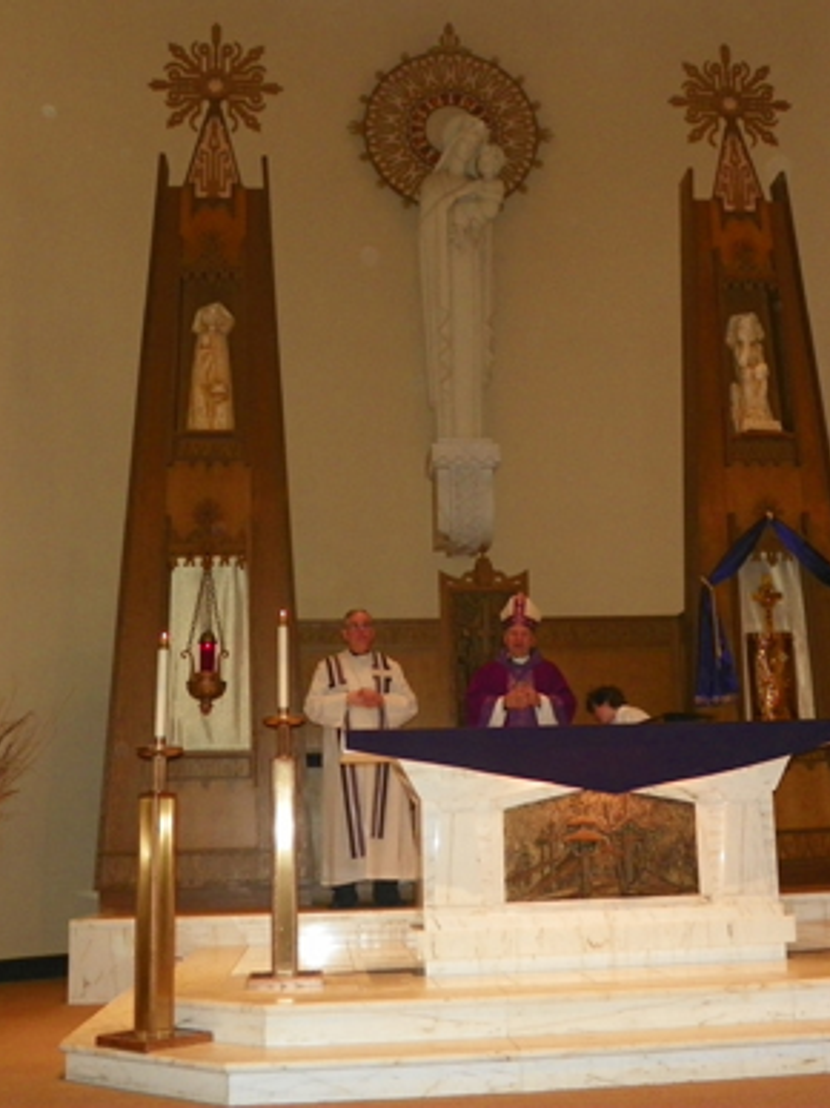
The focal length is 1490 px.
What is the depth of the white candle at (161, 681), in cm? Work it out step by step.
Edges: (163, 632), (159, 743)
Physical size ≈ 39.3 cm
Size in pixels = √((163 − 159)² + (743 − 632)²) = 111 px
Depth = focal length × physical size ÷ size in pixels = 1490 × 39.3 ÷ 111 = 527.5 cm
